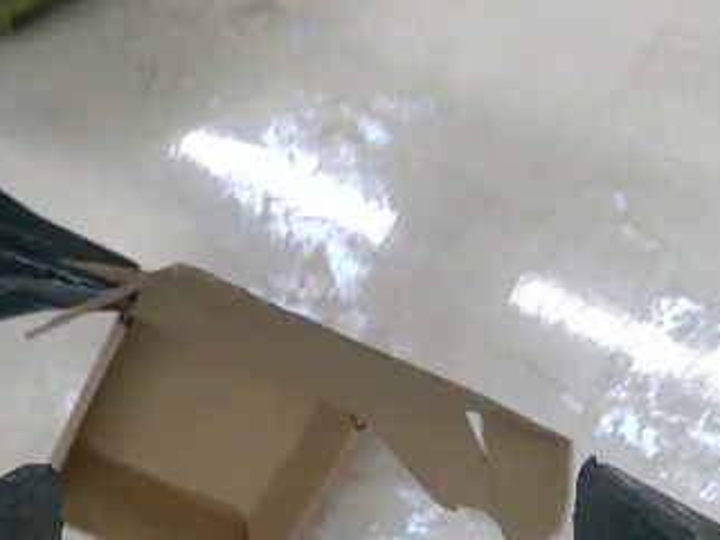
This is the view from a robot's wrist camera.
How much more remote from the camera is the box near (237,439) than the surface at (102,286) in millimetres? 172
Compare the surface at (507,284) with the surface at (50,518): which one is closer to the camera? surface at (50,518)
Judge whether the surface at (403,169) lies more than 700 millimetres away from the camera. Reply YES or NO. NO
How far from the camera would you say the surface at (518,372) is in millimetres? 434
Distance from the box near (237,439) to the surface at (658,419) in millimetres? 204
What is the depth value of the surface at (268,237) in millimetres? 473
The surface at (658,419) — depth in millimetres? 417
